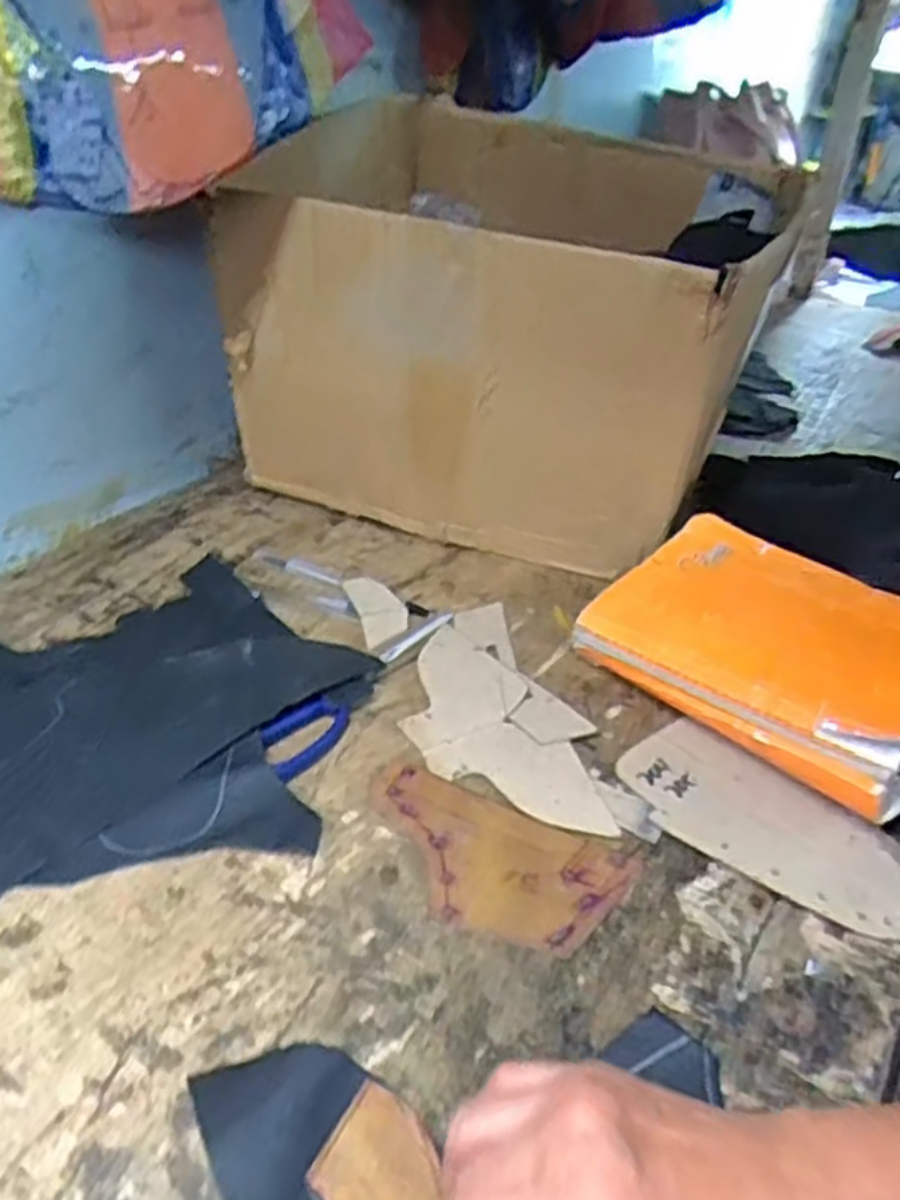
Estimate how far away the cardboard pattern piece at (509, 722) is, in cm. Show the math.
Opposite edges: (453, 622), (619, 837)
Actual size ≈ 16.1 cm
Size in pixels = sqrt((619 - 453)^2 + (837 - 622)^2) = 272 px
Focal length ≈ 900 px
Distance from the camera = focal length * actual size / size in pixels = 900 * 16.1 / 272 = 53.3 cm
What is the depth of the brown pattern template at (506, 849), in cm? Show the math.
Opposite edges: (373, 792), (629, 891)
Actual size ≈ 13.7 cm
Size in pixels = sqrt((629 - 373)^2 + (891 - 792)^2) = 274 px
Distance from the camera = focal length * actual size / size in pixels = 900 * 13.7 / 274 = 45.0 cm
